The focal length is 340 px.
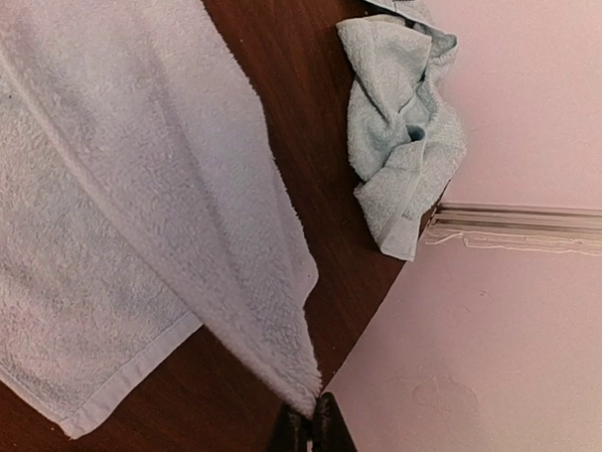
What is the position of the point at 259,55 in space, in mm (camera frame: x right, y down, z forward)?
(-28, -116, 208)

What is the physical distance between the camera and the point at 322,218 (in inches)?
10.37

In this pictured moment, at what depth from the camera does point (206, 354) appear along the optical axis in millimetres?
193

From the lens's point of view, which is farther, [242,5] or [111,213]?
[242,5]

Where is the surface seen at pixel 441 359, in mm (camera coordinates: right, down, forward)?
(154, 146, 328)

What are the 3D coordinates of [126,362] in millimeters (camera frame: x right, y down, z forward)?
(-94, 73, 155)

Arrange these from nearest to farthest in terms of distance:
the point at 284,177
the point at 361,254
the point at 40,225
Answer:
the point at 40,225
the point at 284,177
the point at 361,254

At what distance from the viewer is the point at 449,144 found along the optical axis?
309 mm

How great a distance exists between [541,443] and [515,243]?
280 mm

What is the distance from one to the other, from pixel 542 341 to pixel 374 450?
211 mm

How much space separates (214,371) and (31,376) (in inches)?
4.44

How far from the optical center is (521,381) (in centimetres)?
26.1

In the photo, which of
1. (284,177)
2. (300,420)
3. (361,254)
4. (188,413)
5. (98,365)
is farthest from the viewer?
(361,254)

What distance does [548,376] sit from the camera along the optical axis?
0.249 m

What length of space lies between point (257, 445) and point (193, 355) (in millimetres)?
108

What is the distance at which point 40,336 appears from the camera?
121mm

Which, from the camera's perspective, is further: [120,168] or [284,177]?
[284,177]

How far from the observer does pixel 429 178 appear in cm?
27.6

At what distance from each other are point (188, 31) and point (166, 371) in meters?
0.197

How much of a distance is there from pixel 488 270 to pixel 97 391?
0.440 metres

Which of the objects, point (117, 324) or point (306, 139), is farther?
point (306, 139)

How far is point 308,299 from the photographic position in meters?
0.258

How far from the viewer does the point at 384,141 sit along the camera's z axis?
275mm
